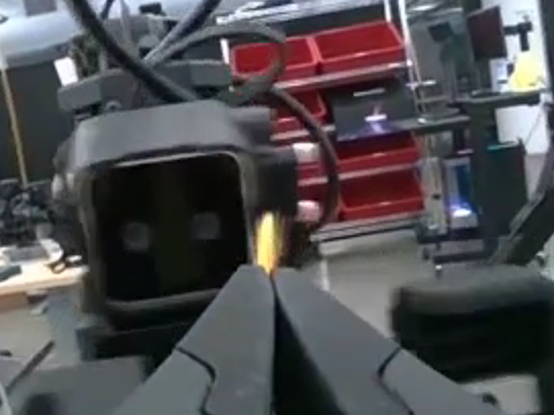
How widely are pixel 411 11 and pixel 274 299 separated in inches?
194.79

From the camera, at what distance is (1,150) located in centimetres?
487.5

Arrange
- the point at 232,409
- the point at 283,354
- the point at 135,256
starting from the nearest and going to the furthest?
1. the point at 232,409
2. the point at 283,354
3. the point at 135,256

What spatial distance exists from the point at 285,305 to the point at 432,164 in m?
4.435

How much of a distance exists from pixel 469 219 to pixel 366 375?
4.445 m

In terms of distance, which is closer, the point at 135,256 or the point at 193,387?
the point at 193,387

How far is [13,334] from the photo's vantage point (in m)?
3.670

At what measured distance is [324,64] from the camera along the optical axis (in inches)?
171.65

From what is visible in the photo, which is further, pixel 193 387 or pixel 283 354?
pixel 283 354

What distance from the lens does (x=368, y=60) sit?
4350 millimetres

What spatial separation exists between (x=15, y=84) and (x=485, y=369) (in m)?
5.229

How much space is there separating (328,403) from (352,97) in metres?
4.327

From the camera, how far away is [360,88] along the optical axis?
4.339 meters

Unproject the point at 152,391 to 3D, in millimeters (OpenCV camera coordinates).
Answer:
(-13, 18, 66)

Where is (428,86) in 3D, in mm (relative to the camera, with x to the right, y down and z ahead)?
(960, -781, 4363)

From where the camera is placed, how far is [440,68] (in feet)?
14.608

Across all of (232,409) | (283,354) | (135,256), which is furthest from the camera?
(135,256)

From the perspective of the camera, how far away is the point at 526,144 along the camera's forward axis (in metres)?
4.130

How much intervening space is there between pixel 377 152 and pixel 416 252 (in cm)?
82.4

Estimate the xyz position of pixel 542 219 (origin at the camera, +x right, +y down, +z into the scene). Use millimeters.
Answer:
(221, 10, 582)

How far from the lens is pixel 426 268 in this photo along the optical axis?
170.56 inches

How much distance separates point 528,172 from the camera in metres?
4.074
